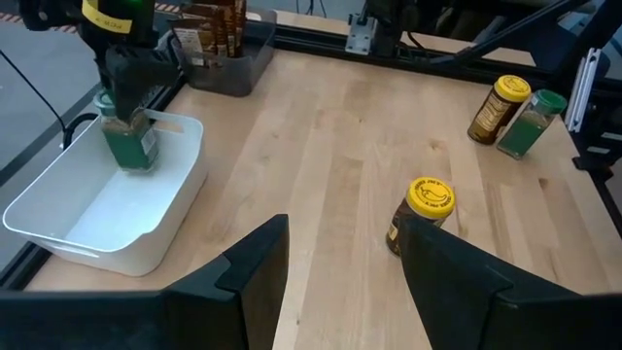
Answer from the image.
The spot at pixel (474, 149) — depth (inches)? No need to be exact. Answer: Approximately 21 inches
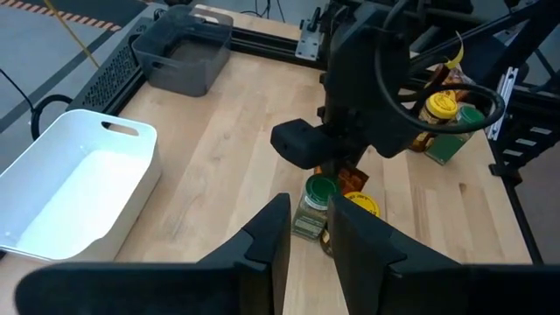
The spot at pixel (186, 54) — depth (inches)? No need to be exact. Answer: Approximately 25 inches
